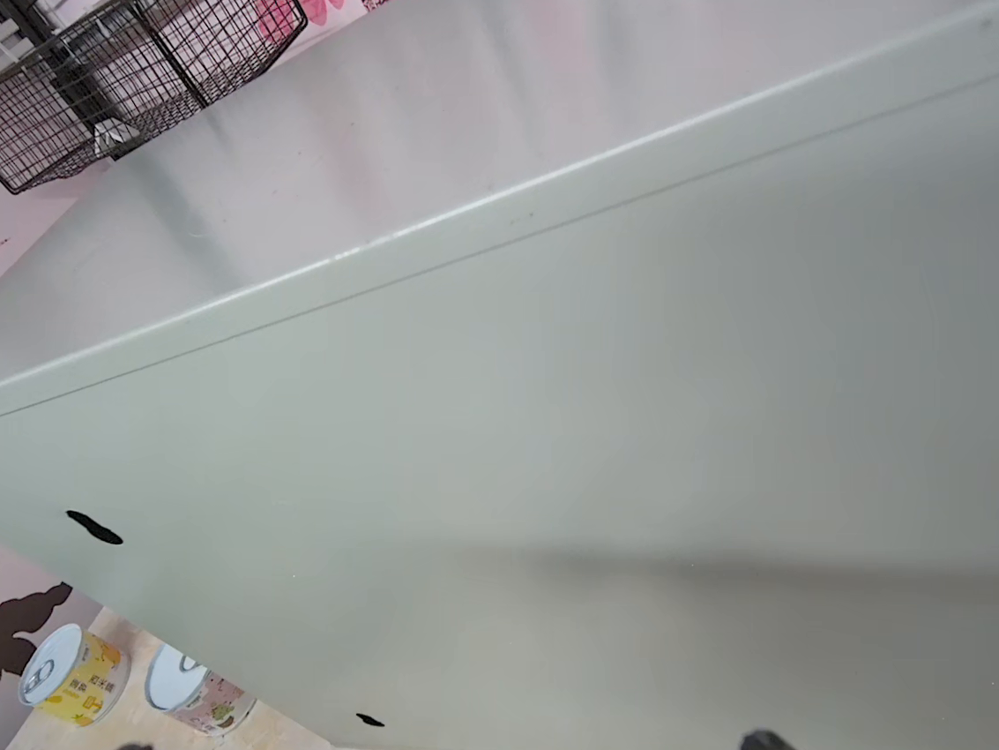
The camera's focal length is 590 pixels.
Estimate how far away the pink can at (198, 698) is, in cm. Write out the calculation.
Physical size ≈ 8.7 cm
Edge pixels: (149, 668), (239, 723)
Size in pixels = √((239 - 149)² + (723 - 668)²) = 105 px
Depth = focal length · physical size / size in pixels = 590 · 8.7 / 105 = 48.9 cm
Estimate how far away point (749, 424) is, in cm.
13.9
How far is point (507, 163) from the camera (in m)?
0.12
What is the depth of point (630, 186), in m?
0.10
